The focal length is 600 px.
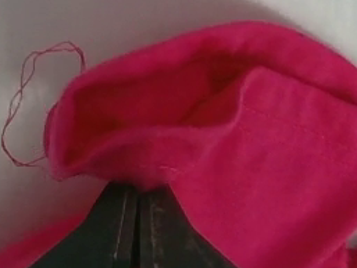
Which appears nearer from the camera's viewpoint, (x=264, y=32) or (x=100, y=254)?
(x=100, y=254)

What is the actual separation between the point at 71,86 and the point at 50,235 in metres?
0.054

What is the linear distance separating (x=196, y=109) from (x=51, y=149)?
0.130 feet

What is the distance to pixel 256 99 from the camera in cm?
17.3

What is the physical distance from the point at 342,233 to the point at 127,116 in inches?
3.92

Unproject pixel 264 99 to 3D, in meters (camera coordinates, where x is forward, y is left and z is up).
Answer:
(0.174, -0.025, 0.010)

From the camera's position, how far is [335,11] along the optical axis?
0.580 feet

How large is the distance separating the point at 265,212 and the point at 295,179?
0.015m

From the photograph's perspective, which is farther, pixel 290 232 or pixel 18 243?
pixel 290 232

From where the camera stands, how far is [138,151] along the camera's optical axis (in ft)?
0.446

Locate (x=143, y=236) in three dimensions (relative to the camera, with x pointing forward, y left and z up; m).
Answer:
(0.100, 0.006, -0.017)

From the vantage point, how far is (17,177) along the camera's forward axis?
0.559 ft

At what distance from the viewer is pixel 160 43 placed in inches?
6.23

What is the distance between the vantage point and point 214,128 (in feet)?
0.504

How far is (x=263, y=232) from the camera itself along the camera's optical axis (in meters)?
0.207

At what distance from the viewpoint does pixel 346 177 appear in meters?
0.202

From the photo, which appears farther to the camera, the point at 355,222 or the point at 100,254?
the point at 355,222
